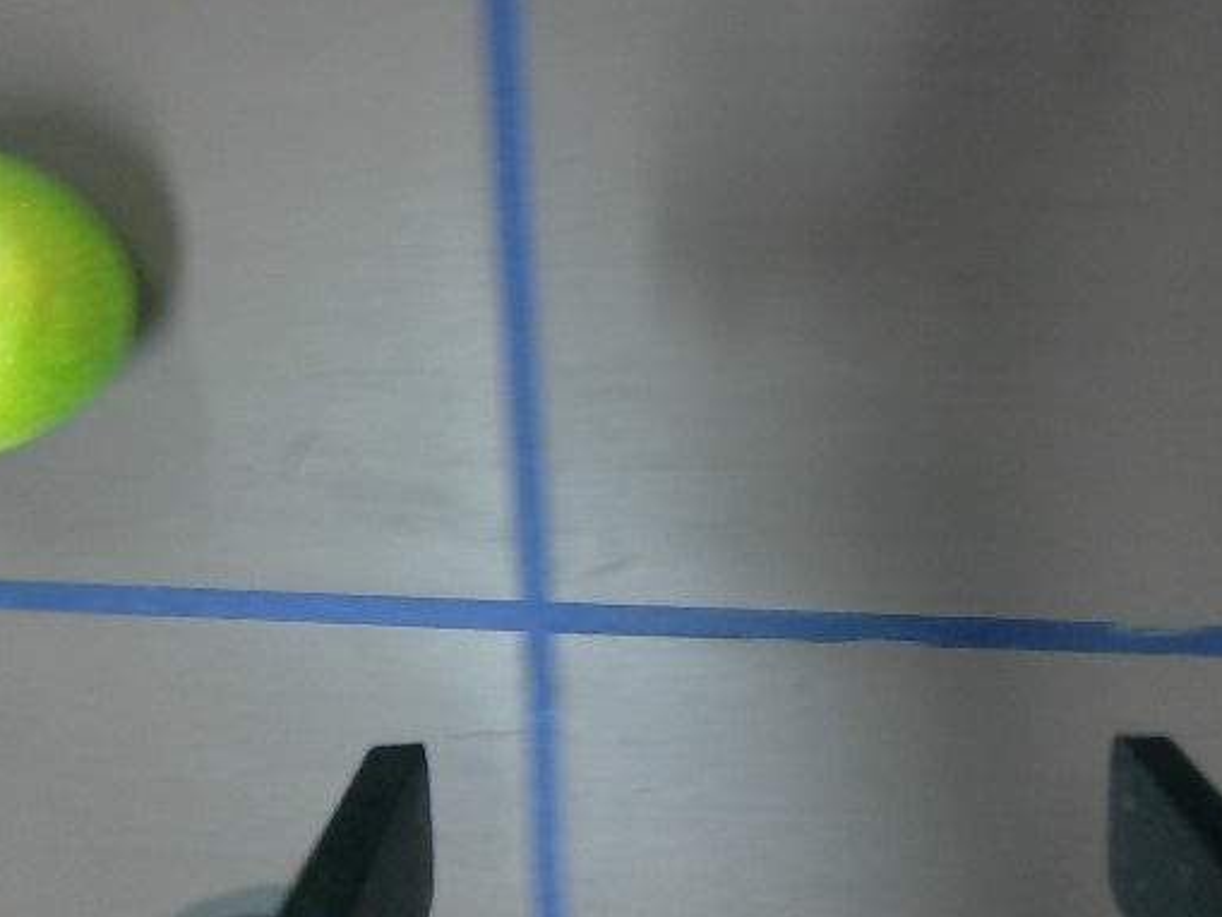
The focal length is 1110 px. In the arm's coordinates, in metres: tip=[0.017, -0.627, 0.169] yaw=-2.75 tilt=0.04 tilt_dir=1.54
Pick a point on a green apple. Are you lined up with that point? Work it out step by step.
Green apple: pixel (15, 277)
Going straight down, the gripper lands at: (732, 465)
Offset right in the picture ~ -0.184 m
Offset up in the picture ~ 0.064 m
Picture right, in the arm's axes = (cos(yaw), sin(yaw)) = (cos(-2.75), sin(-2.75)) = (-0.924, -0.382)
Picture up, in the arm's axes = (-sin(yaw), cos(yaw)) = (0.382, -0.924)
Move = offset right * picture right + offset up * picture up = -0.184 * (-0.924, -0.382) + 0.064 * (0.382, -0.924) = (0.194, 0.011) m
Target = tip + move = (0.017, -0.627) + (0.194, 0.011) = (0.211, -0.616) m
Length of the move = sqrt(0.194**2 + 0.011**2) = 0.194 m
Lined up (within 0.02 m)? 0.194 >= 0.02, so no
